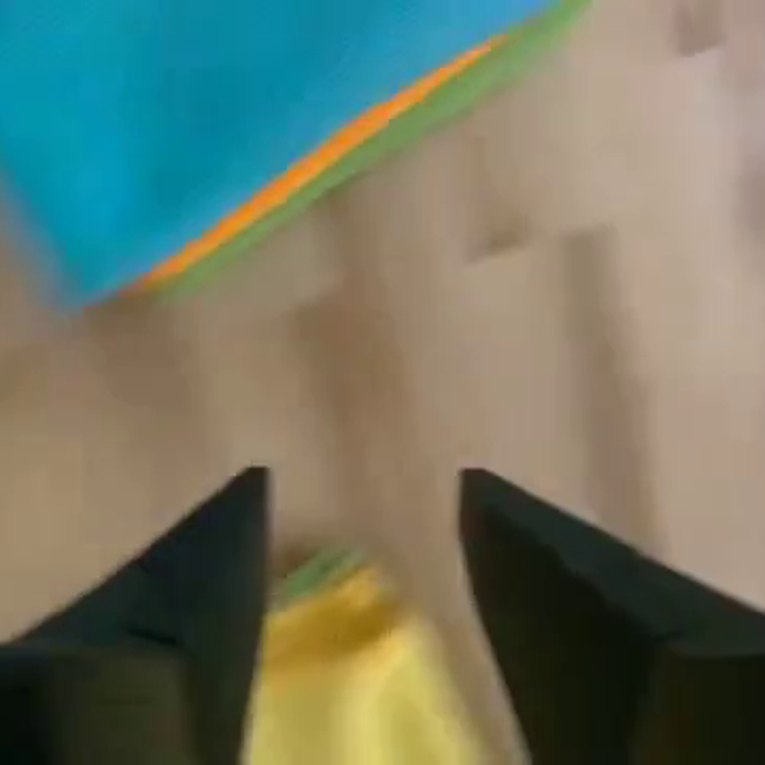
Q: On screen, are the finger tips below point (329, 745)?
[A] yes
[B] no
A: [B] no
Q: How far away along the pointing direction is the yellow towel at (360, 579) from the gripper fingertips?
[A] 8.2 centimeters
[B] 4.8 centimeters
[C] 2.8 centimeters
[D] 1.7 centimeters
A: [A] 8.2 centimeters
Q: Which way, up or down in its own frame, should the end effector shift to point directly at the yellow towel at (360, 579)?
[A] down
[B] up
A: [A] down
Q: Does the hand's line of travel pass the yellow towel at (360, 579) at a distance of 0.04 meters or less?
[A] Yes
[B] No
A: [B] No
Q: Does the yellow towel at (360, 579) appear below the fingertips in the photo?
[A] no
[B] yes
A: [B] yes
